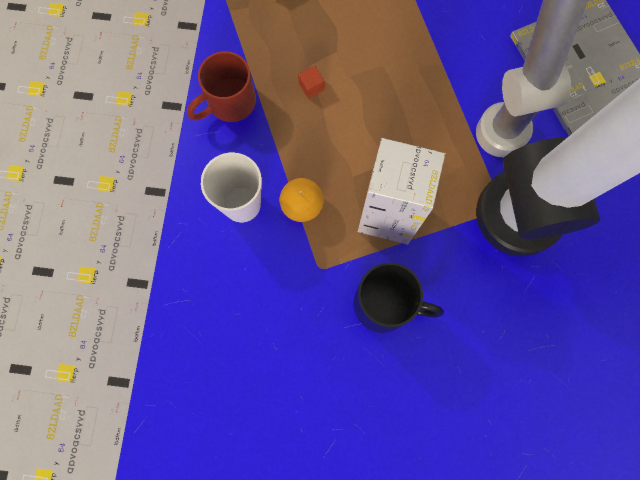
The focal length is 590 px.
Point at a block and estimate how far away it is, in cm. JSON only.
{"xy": [311, 81], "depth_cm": 87.7}
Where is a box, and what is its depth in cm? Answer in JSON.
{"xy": [400, 191], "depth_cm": 66.5}
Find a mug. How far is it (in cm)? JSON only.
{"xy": [224, 82], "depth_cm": 90.6}
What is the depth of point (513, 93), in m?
0.739
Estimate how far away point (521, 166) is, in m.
0.723
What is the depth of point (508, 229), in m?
0.822
